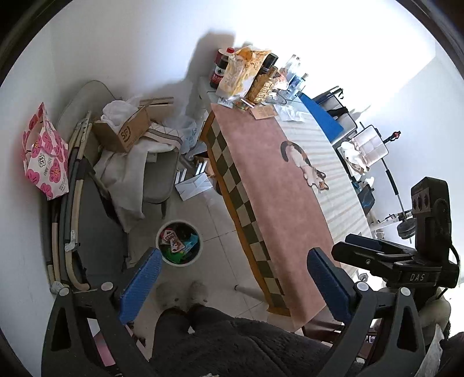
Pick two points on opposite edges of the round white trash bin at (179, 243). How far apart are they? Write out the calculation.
Actual span ≈ 24.7 cm
Opposite edges: (168, 222), (190, 264)
Apparent span = sqrt((190 - 168)^2 + (264 - 222)^2) = 47 px
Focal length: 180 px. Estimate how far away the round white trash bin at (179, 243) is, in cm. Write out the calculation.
Depth = focal length * actual span / apparent span = 180 * 24.7 / 47 = 94.6 cm
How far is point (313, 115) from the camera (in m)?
1.208
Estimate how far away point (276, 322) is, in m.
0.594
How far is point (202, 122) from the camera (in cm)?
96.0
